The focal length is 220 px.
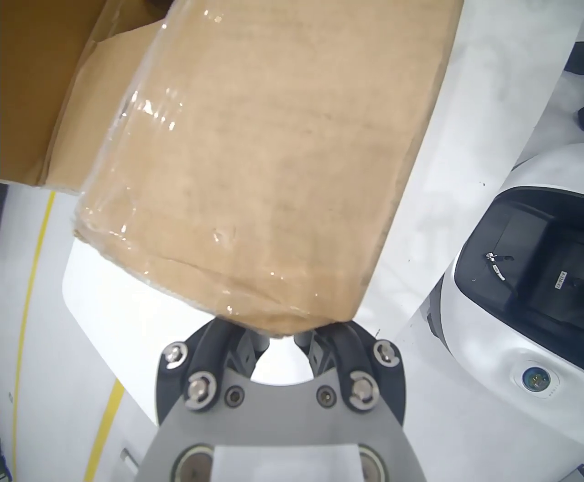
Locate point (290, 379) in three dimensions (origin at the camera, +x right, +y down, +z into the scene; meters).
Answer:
(0.009, 0.174, 0.274)

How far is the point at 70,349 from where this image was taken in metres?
1.49

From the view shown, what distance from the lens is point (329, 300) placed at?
0.08 metres

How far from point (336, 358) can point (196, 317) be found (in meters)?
0.31

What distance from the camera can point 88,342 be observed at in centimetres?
140.5

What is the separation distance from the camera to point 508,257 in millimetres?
470

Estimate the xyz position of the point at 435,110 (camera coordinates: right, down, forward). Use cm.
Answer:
(16.2, -14.1, 22.1)

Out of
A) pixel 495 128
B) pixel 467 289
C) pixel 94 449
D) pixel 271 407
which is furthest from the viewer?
pixel 94 449

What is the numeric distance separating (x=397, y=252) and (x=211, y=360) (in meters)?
0.22

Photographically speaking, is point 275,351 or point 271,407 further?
point 275,351

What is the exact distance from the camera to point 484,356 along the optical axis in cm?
42.9

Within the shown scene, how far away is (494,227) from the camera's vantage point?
48.4 cm

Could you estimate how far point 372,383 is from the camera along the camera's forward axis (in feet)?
0.20

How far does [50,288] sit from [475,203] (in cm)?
251.7

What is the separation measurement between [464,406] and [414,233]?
0.87 m

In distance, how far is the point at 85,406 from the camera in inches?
56.21

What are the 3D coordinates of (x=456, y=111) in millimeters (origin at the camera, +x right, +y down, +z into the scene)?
(179, -136, 213)

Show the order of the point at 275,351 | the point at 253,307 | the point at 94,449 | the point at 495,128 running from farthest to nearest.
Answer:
the point at 94,449 → the point at 275,351 → the point at 495,128 → the point at 253,307

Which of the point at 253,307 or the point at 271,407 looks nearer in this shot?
the point at 271,407

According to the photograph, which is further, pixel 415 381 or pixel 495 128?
pixel 415 381

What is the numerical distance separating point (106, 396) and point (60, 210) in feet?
4.56

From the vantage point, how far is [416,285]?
0.746ft

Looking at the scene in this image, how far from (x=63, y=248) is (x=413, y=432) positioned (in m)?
2.36
